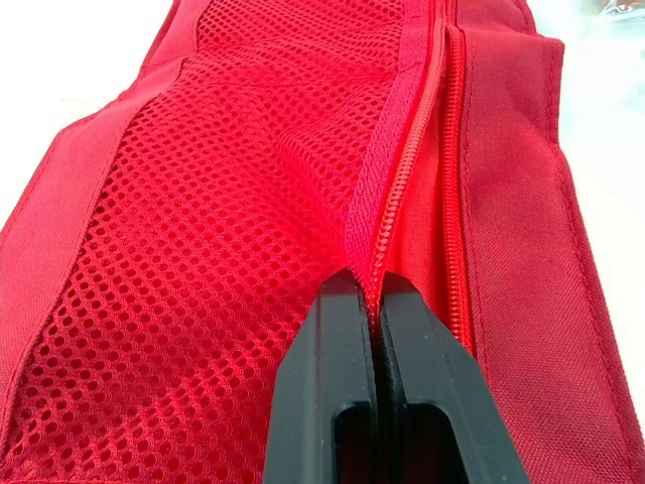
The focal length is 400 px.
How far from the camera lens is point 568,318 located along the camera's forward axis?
9.6 cm

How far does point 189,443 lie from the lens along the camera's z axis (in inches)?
3.42

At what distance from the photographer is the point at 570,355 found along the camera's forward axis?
0.092 meters

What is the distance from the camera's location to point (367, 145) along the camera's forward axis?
0.109 meters

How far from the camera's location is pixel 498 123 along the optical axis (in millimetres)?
125

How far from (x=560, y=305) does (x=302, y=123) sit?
0.093 m

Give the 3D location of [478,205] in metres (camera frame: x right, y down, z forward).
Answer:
(0.043, -0.010, 0.110)

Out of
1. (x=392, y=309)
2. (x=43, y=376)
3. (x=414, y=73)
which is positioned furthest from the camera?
(x=414, y=73)

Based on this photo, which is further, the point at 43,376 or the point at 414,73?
the point at 414,73

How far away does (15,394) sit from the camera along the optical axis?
93mm

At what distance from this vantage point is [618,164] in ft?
0.380

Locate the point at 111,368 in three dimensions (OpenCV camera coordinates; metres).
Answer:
(-0.053, 0.031, 0.098)

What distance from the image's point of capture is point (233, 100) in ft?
0.469

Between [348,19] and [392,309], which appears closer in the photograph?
[392,309]

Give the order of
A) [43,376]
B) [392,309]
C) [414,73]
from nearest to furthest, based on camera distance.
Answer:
[392,309], [43,376], [414,73]

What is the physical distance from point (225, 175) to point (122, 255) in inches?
1.52

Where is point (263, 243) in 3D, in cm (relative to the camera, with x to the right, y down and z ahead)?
(-1.7, 0.0, 11.2)

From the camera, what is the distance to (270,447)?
0.176 ft

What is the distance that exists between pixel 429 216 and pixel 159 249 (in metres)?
0.076

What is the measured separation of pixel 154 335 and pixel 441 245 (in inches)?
3.05

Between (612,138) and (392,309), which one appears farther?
(612,138)

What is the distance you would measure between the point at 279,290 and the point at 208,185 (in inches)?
1.72

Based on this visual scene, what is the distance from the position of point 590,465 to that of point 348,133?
0.098m
